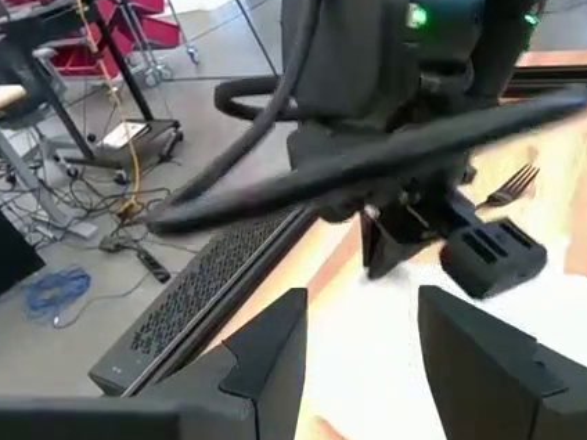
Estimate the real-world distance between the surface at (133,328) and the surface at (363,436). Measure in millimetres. 622
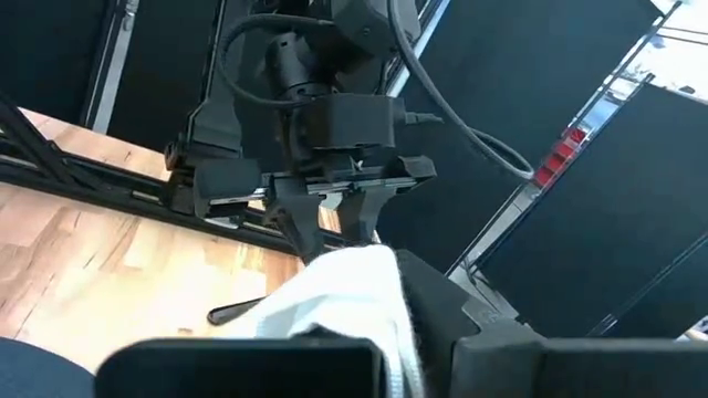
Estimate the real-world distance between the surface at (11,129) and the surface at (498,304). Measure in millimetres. 2800
